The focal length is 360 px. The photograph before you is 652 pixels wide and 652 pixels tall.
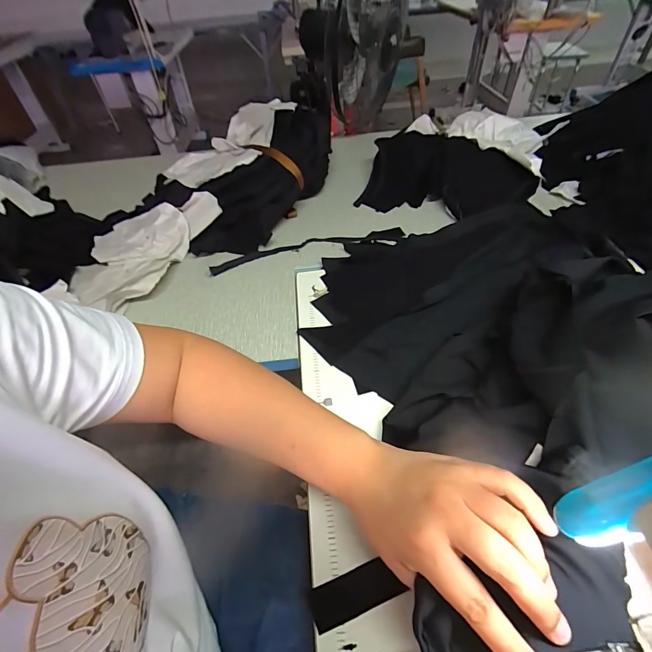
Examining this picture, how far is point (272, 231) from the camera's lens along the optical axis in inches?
27.56

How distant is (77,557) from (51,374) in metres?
0.117

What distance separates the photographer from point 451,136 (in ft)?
2.611

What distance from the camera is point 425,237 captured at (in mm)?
595

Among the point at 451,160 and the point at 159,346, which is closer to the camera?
the point at 159,346

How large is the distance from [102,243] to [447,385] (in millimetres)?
718

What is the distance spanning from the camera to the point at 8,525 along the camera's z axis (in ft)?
0.640

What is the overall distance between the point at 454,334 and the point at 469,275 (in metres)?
0.117

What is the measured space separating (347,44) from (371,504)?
3.449 feet

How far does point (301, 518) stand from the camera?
1.429 ft

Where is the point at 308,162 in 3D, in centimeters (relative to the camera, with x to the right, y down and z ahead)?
(-3.7, -34.9, 76.7)

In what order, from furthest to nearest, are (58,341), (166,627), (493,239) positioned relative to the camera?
1. (493,239)
2. (166,627)
3. (58,341)

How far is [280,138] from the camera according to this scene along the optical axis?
752mm

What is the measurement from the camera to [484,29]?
6.801 ft

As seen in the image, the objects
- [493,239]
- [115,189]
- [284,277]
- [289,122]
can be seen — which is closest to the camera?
[493,239]

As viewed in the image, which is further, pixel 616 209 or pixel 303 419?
pixel 616 209

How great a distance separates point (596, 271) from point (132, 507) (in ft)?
1.513

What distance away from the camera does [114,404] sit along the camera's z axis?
29.4 centimetres

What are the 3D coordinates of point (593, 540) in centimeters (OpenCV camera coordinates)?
(10.3, 8.3, 13.9)

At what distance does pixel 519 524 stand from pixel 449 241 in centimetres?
46.2

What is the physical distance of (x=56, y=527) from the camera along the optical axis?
0.216m

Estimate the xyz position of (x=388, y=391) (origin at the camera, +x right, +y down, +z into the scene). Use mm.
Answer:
(78, 82, 447)

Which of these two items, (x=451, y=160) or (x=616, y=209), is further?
(x=451, y=160)
